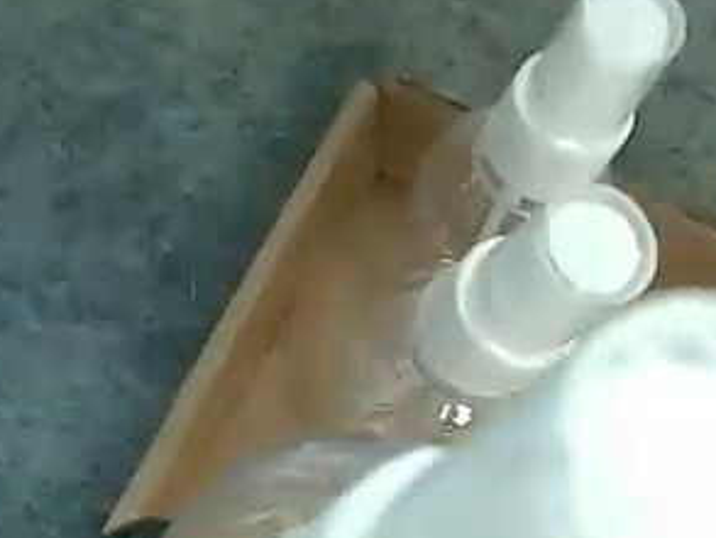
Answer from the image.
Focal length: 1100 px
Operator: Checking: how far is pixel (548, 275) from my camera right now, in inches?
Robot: 5.8
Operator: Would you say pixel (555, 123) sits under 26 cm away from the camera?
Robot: yes
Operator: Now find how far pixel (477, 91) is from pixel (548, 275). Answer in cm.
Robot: 18.1
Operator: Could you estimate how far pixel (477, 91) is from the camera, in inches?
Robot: 12.7
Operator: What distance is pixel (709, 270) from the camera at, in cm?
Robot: 27.4
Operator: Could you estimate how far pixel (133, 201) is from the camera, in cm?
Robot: 29.8
